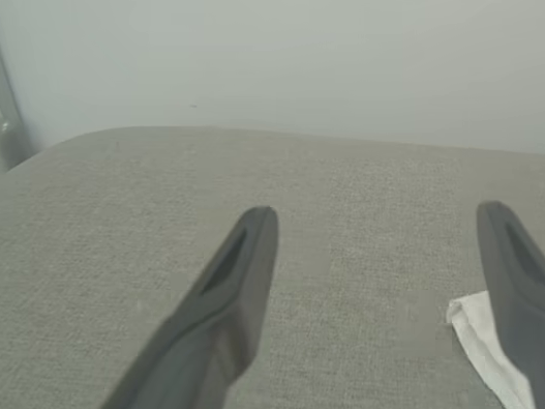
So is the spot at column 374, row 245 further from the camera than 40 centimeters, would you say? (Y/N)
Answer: N
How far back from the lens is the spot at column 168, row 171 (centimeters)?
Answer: The spot at column 168, row 171 sits about 44.0 centimeters away.
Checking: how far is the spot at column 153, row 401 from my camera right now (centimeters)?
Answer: It's about 7.0 centimeters away.
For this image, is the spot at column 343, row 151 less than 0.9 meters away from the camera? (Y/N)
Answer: Y
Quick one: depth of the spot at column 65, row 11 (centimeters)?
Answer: 73.1 centimeters or so.
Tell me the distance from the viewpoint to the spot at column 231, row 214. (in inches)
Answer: 14.6 inches or so.
